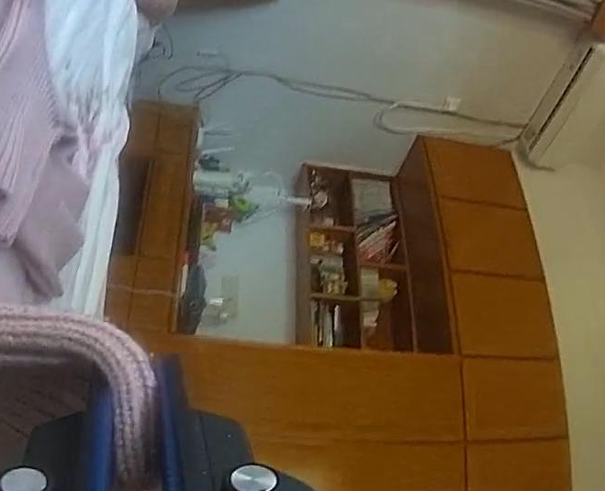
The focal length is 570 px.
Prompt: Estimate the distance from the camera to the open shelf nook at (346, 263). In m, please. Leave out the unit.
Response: 2.94

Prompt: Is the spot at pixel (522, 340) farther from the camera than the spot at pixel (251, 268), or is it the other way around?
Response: spot at pixel (251, 268)

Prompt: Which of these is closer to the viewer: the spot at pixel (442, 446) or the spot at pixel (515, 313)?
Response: spot at pixel (442, 446)

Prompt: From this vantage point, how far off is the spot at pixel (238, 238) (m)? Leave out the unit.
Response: 3.08

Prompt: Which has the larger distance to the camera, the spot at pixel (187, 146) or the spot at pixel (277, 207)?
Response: spot at pixel (277, 207)

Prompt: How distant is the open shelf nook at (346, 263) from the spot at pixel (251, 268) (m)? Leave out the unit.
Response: 0.51

